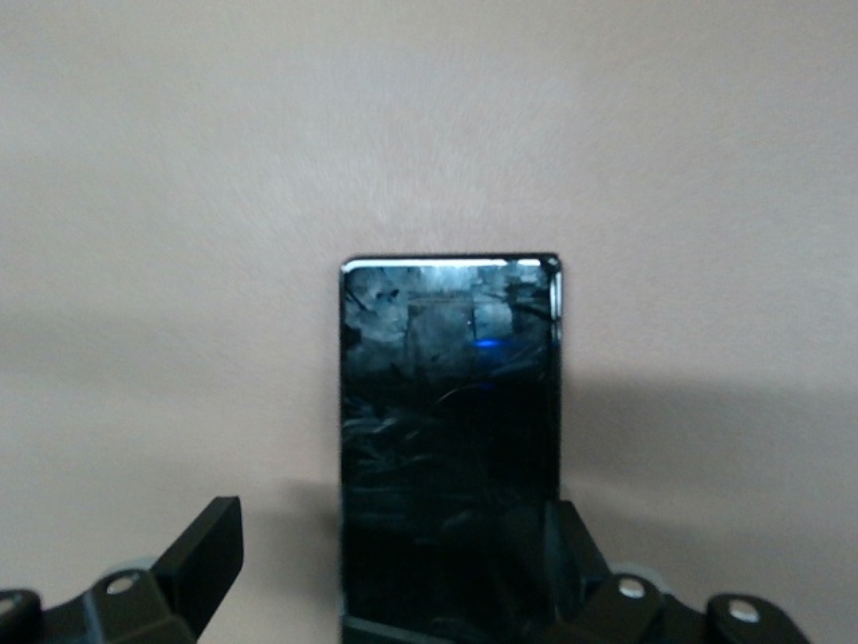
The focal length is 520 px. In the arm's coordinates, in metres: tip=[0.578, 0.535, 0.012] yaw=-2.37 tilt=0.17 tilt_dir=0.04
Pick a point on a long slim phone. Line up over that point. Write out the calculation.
Long slim phone: pixel (449, 444)
Going straight down, the gripper lands at: (402, 504)
Gap right in the image ≈ 0.016 m
Gap up in the image ≈ 0.019 m
Image right, in the arm's axes = (cos(yaw), sin(yaw)) = (cos(-2.37), sin(-2.37)) = (-0.717, -0.697)
Image up, in the arm's axes = (-sin(yaw), cos(yaw)) = (0.697, -0.717)
Move = gap right × image right + gap up × image up = 0.016 × (-0.717, -0.697) + 0.019 × (0.697, -0.717) = (0.002, -0.025) m
Goal = tip + move = (0.578, 0.535) + (0.002, -0.025) = (0.580, 0.510) m
Distance to move = √(0.002² + (-0.025)²) = 0.025 m
Lined up already (within 0.02 m)? 0.025 ≥ 0.02, so no
